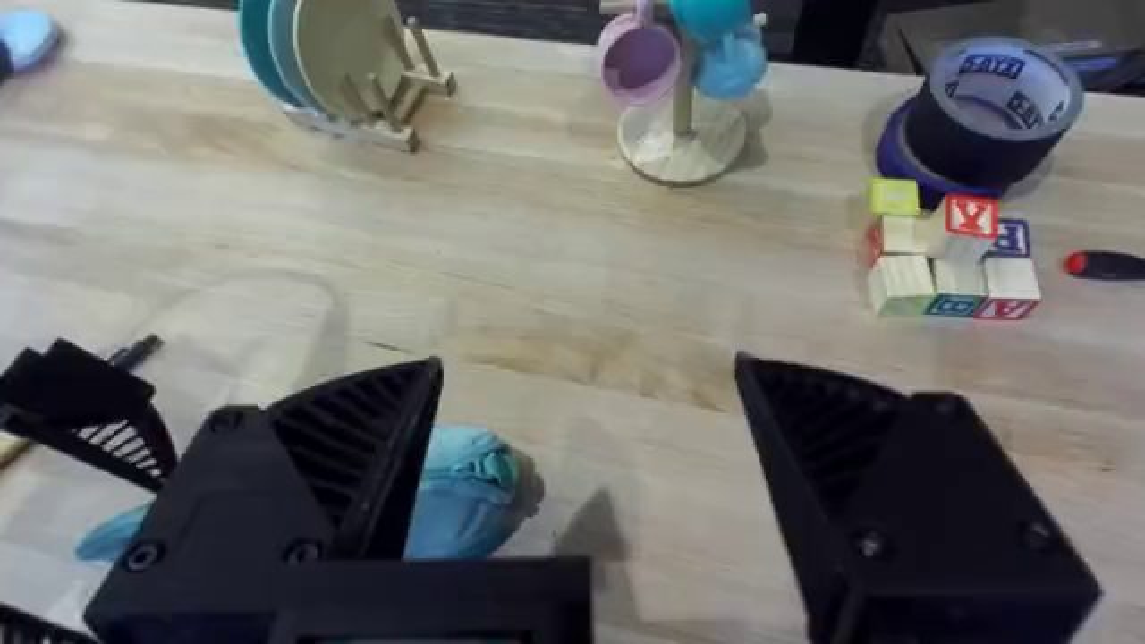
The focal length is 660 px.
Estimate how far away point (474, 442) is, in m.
0.366
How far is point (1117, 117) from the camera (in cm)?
49.6
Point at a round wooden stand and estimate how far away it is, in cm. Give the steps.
Location: (677, 160)
Edges: (622, 154), (745, 130)
Size in pixels = sqrt((745 - 622)**2 + (154 - 130)**2) = 125 px
True size ~ 9.8 cm
Distance = focal length * true size / size in pixels = 660 * 9.8 / 125 = 51.7 cm
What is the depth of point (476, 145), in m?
0.545
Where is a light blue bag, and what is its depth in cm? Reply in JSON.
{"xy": [478, 492], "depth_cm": 34.3}
